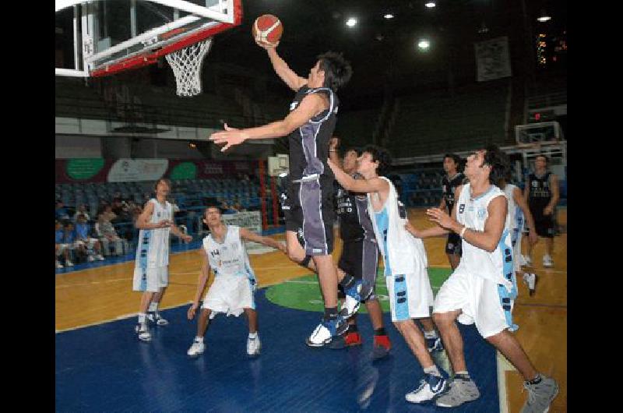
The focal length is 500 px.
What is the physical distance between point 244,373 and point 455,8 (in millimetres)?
21593

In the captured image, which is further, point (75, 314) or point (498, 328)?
point (75, 314)

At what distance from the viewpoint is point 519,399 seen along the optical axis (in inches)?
140

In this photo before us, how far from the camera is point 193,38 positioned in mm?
5488

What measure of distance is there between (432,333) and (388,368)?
814 millimetres

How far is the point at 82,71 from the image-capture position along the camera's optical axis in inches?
244

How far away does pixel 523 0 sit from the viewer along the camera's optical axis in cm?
2323

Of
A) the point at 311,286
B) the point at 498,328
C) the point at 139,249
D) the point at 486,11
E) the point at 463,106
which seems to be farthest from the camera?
the point at 463,106

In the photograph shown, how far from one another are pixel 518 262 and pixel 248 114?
852 inches

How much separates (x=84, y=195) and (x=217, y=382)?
15316mm

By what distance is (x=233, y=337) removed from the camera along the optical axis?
544 centimetres

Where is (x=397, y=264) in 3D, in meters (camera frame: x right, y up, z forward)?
(0.66, -0.45, 3.88)

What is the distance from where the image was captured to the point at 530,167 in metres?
20.6

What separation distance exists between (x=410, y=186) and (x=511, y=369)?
22849mm

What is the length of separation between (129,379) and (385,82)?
28704 millimetres

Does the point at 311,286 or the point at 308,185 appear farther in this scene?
the point at 311,286

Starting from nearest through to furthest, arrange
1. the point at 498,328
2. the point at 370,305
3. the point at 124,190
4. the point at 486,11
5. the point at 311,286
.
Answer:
the point at 498,328 < the point at 370,305 < the point at 311,286 < the point at 124,190 < the point at 486,11

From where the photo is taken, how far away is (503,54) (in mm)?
25875

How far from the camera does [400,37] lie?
25.5 metres

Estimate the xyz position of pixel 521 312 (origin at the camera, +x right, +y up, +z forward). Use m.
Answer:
(2.48, -1.26, 5.96)

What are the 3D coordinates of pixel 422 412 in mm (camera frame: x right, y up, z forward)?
(750, -1393, 3406)

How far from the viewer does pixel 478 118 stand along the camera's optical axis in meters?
27.2

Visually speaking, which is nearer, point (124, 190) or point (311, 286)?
point (311, 286)
